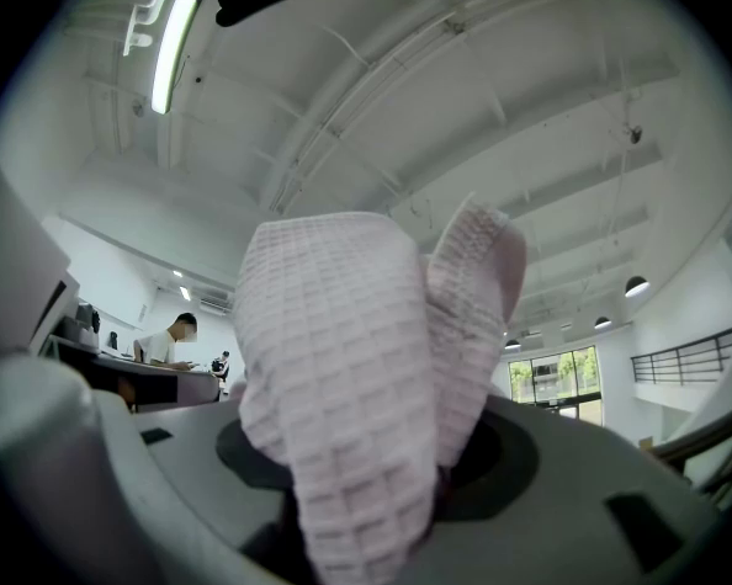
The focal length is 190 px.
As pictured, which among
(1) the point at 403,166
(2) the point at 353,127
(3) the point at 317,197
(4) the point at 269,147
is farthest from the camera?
(3) the point at 317,197

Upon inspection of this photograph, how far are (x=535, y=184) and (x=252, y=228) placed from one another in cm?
410.3

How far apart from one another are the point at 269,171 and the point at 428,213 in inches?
93.17

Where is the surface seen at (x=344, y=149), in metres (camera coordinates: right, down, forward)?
(-0.264, -1.633, 1.812)

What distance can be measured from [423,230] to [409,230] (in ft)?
0.803

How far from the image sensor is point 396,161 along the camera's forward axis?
1.960m

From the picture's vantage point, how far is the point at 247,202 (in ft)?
6.957

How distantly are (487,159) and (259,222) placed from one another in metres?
3.113

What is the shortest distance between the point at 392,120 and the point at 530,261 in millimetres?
3881

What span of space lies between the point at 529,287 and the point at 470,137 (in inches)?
170.76

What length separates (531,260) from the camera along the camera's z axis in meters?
3.153

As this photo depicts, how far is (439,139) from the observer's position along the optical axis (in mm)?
1643

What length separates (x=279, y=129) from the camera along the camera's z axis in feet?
4.896

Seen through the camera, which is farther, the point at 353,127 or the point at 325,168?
the point at 325,168

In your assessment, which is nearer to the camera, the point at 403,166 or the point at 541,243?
the point at 403,166

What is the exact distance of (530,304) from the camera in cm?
433.6

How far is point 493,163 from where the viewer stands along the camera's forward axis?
1.796 metres

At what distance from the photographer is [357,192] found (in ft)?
7.845

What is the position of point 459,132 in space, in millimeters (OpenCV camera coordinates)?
(1003, -1776, 1520)

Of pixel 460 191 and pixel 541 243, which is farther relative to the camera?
pixel 541 243

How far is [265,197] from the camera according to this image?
7.010 feet

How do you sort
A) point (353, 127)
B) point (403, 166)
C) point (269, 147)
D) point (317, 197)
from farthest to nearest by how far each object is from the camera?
point (317, 197) > point (403, 166) > point (269, 147) > point (353, 127)

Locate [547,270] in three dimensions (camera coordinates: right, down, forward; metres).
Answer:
(4.344, -0.530, 3.303)
